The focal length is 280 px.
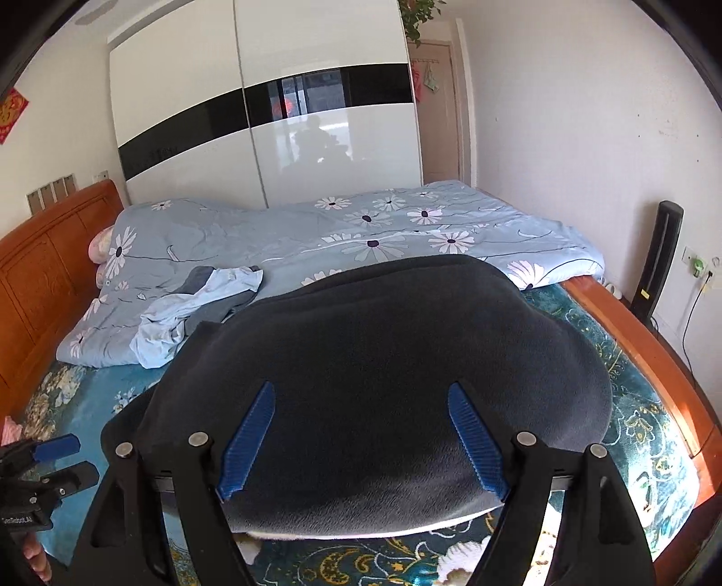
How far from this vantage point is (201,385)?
18.0 centimetres

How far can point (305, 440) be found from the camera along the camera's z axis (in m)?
0.141

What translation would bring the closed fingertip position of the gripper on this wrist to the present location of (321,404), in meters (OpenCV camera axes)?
(-0.024, 0.019, 0.024)

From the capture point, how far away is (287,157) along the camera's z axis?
150.3cm

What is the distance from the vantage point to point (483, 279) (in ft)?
0.697

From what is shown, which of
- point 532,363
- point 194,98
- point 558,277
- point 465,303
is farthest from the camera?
point 194,98

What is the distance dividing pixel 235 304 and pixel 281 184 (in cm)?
127.0

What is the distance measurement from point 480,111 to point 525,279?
2.831 metres

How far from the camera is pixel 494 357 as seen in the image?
0.515 ft

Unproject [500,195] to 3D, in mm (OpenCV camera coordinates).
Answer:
(1461, -1193, 2457)

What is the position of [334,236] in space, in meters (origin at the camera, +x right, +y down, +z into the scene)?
(-0.089, -0.249, 0.928)

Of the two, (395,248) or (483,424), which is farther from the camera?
(395,248)

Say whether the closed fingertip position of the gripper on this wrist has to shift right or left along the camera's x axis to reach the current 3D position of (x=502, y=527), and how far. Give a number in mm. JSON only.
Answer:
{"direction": "right", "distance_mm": 30}

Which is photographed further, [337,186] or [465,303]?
[337,186]

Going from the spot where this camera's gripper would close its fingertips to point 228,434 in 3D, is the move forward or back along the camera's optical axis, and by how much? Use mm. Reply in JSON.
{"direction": "back", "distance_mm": 59}

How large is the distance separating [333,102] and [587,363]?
70.23 inches

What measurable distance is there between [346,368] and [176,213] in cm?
133.8

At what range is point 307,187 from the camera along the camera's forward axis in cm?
162.9

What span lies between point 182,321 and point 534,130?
2593 mm

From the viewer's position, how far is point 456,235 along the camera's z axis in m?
0.782

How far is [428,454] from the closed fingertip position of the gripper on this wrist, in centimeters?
5.4

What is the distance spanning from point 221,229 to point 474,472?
4.401 ft

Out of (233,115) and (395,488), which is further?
(233,115)

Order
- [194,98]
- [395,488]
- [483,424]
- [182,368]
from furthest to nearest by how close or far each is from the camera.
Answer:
1. [194,98]
2. [182,368]
3. [395,488]
4. [483,424]

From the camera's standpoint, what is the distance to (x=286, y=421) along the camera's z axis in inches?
5.84

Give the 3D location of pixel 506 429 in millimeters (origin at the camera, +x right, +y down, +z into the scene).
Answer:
(46, 38, 73)

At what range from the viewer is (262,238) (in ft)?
3.487
